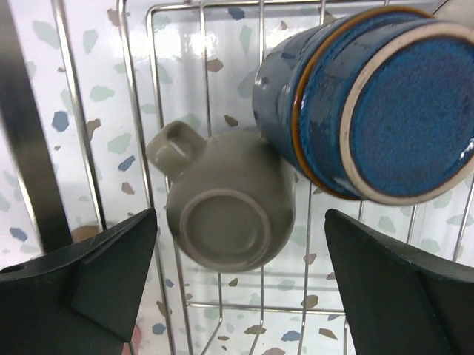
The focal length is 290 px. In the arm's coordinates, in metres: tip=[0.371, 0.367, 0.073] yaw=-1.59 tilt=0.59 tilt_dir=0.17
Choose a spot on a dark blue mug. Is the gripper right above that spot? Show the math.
Dark blue mug: at (370, 103)
Going straight down, the gripper lands at: (240, 216)
Gap right in the picture ≈ 0.043 m
Gap up in the picture ≈ 0.058 m
Picture right, in the arm's axes = (cos(yaw), sin(yaw)) = (cos(-1.59), sin(-1.59)) = (-0.019, -1.000)
Picture up, in the arm's axes = (-sin(yaw), cos(yaw)) = (1.000, -0.019)
Move = gap right × picture right + gap up × picture up = 0.043 × (-0.019, -1.000) + 0.058 × (1.000, -0.019) = (0.057, -0.044) m
New position = tip + move = (0.371, 0.367) + (0.057, -0.044) = (0.428, 0.323) m
Distance to move = √(0.057² + (-0.044)²) = 0.072 m
Lined up (within 0.02 m)? 0.072 ≥ 0.02, so no
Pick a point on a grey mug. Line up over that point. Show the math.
Grey mug: at (223, 217)
Going straight down, the gripper lands at: (240, 216)
Gap right in the picture ≈ -0.003 m
Gap up in the picture ≈ 0.011 m
Picture right, in the arm's axes = (cos(yaw), sin(yaw)) = (cos(-1.59), sin(-1.59)) = (-0.019, -1.000)
Picture up, in the arm's axes = (-sin(yaw), cos(yaw)) = (1.000, -0.019)
Move = gap right × picture right + gap up × picture up = -0.003 × (-0.019, -1.000) + 0.011 × (1.000, -0.019) = (0.011, 0.003) m
New position = tip + move = (0.371, 0.367) + (0.011, 0.003) = (0.382, 0.370) m
Distance to move = √(0.011² + 0.003²) = 0.011 m
Already lined up (within 0.02 m)? 0.011 < 0.02, so yes
